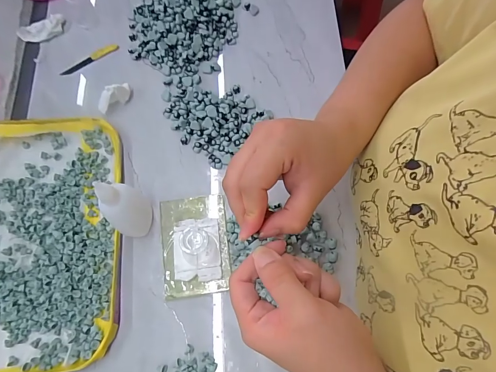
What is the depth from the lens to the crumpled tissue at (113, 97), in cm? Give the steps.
Edge pixels: (98, 108), (131, 89)
True size across the line of sight: about 4.6 cm
Size in pixels = sqrt((131 - 98)^2 + (108 - 89)^2) = 38 px
Focal length: about 320 px
Depth = focal length * true size / size in pixels = 320 * 4.6 / 38 = 38.7 cm
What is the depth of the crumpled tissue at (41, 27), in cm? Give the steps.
Edge pixels: (20, 39), (66, 21)
True size across the line of sight: about 6.6 cm
Size in pixels = sqrt((66 - 20)^2 + (39 - 21)^2) = 49 px
Depth = focal length * true size / size in pixels = 320 * 6.6 / 49 = 43.1 cm
